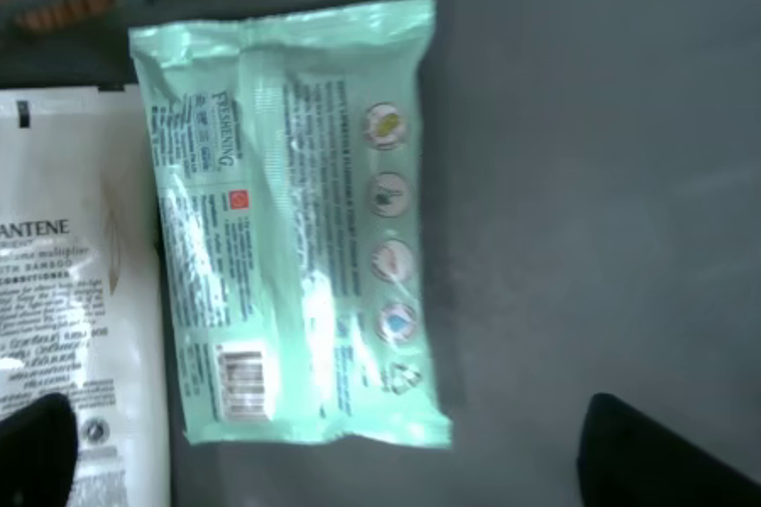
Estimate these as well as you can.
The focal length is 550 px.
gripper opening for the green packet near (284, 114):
73 mm
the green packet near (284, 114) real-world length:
129 mm
